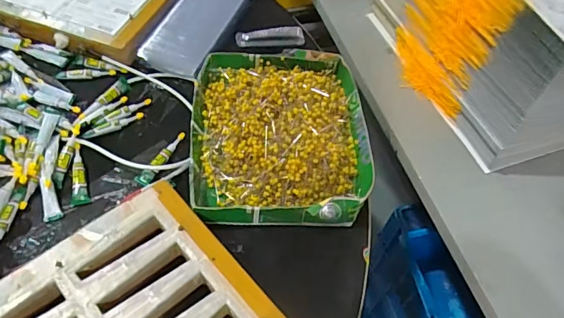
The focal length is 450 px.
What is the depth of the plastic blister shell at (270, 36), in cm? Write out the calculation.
Opposite edges: (234, 38), (304, 36)
Actual size ≈ 11.1 cm
Size in pixels = √((304 - 234)² + (38 - 36)²) = 70 px
Distance = focal length × actual size / size in pixels = 450 × 11.1 / 70 = 71.4 cm
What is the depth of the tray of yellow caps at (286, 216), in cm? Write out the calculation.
Opposite edges: (190, 137), (369, 137)
Actual size ≈ 23.2 cm
Size in pixels = 369 - 190 = 179 px
Distance = focal length × actual size / size in pixels = 450 × 23.2 / 179 = 58.3 cm
